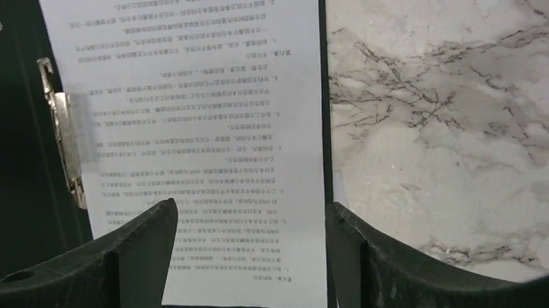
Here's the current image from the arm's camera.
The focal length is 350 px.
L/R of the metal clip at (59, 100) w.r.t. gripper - Left.
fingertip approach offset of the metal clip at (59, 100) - 6 in.
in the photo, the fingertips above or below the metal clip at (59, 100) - Below.
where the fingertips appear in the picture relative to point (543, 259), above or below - Above.
